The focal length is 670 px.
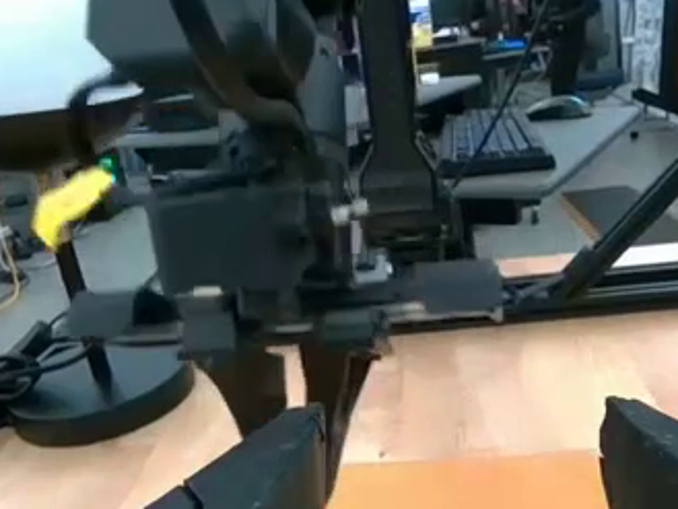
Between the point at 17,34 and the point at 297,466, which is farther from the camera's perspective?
the point at 17,34

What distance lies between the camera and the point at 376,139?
1.880ft

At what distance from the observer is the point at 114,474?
48.3cm

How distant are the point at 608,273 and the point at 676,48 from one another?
13.953 feet

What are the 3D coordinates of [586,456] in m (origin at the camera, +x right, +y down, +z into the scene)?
(0.123, 0.101, 0.317)

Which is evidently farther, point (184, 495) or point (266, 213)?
point (266, 213)

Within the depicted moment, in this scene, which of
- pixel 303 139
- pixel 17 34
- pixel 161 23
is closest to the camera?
pixel 161 23

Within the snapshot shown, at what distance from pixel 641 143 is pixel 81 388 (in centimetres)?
435.4

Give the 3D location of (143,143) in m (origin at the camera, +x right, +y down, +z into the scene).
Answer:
(-0.326, -0.185, 1.172)

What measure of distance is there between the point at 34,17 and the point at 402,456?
1.210 feet

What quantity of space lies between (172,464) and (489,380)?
0.823ft

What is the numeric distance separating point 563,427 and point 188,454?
0.273 m

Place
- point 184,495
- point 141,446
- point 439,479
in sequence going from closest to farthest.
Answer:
1. point 184,495
2. point 439,479
3. point 141,446

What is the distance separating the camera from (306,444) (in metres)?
0.088

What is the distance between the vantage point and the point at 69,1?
1.487 ft

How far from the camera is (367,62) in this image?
1.805 ft

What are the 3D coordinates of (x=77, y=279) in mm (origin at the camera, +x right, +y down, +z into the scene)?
(-211, 21, 561)

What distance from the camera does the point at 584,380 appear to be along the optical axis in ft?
1.652

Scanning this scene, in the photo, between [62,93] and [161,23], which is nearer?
[161,23]

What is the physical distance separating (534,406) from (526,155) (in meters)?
0.466

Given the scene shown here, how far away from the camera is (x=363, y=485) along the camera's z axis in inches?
13.31

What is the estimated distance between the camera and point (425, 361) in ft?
1.871

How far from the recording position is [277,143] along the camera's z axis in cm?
25.4
